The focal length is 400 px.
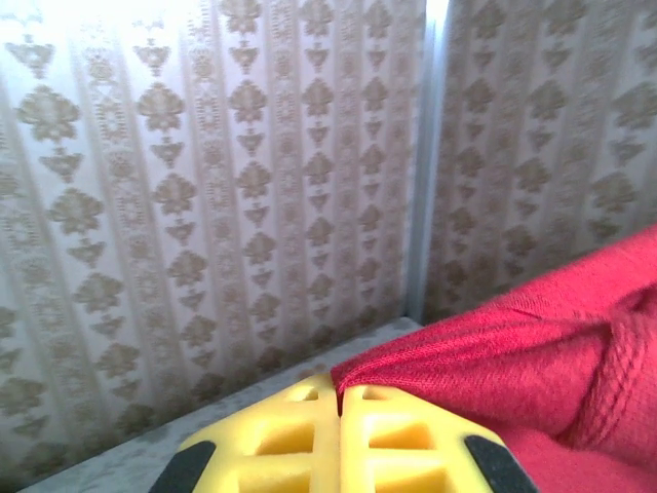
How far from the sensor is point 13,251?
546mm

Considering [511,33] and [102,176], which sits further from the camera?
[511,33]

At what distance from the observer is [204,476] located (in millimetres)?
56

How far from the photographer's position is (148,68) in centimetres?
56.7

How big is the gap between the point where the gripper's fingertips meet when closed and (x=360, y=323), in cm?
95.5

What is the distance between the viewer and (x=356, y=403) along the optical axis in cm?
7.6

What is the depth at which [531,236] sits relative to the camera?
784 millimetres

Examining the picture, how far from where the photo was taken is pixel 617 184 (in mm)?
640

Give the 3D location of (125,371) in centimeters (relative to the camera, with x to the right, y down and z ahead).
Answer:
(-36.3, 21.8, 69.9)

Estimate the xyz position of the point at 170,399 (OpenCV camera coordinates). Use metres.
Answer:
(-0.312, 0.294, 0.770)

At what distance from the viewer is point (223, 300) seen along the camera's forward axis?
769 millimetres

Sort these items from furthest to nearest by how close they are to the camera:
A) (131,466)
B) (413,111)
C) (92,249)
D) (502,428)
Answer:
(413,111) > (131,466) > (92,249) > (502,428)

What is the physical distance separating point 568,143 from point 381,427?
2.494ft

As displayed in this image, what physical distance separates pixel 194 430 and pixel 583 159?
0.843m

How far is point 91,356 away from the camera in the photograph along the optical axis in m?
0.656

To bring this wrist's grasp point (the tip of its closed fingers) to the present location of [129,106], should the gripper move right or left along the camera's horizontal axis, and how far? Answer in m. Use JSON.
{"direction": "left", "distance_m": 0.292}

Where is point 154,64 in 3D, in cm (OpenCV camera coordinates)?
(-25.5, -26.3, 56.9)

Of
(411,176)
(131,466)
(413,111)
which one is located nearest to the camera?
(131,466)

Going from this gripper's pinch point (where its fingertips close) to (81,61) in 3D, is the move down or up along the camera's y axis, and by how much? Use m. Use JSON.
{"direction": "up", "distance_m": 0.278}

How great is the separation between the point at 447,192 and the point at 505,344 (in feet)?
2.843

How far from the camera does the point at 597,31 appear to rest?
60.8cm

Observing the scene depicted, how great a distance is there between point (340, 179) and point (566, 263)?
463 millimetres

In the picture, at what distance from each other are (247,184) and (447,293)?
1.884 feet

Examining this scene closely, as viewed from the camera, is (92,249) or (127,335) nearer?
(92,249)

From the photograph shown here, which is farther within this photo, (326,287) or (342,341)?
(342,341)

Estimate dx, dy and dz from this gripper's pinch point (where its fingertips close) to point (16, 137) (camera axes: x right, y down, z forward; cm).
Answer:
(-40.6, -17.5, 41.3)
